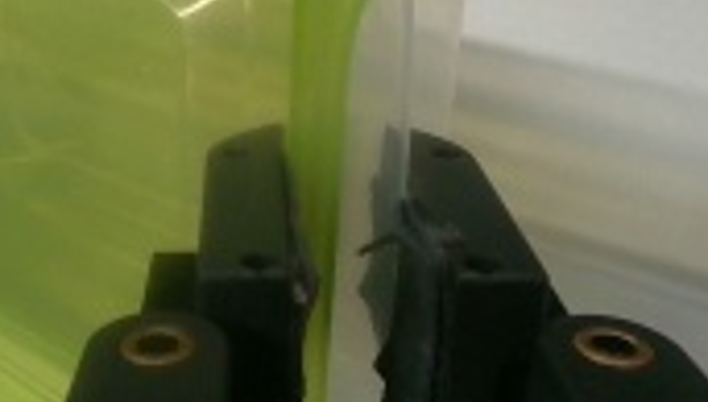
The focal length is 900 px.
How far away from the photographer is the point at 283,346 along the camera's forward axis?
3.03 inches

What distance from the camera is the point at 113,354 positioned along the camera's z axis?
2.73 inches

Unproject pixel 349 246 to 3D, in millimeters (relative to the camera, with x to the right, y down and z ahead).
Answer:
(-1, 5, 94)

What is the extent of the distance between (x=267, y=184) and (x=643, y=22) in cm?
14.6

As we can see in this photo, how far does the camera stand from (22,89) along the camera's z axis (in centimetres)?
16.4

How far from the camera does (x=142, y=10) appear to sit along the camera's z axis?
0.143 metres

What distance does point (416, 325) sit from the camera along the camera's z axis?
0.085 m

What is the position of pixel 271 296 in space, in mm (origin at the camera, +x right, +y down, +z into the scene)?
(-7, 8, 76)

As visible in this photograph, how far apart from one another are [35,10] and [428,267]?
10.7cm

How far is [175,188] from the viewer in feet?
0.498

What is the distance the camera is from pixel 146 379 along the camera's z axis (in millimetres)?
67

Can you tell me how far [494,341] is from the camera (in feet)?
0.258

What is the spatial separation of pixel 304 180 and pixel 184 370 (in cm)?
3.2

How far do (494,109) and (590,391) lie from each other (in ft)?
0.483

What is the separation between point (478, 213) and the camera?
8.8 cm

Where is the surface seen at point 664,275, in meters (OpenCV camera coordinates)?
(0.061, 0.014, 0.188)
